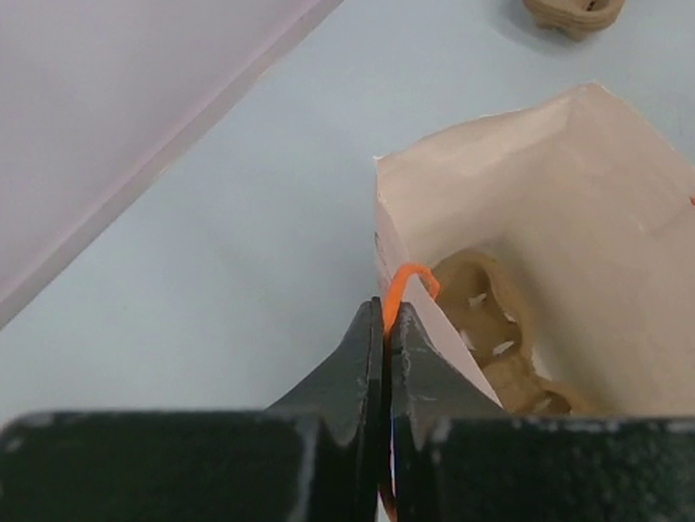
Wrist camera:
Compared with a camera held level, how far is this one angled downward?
roughly 71°

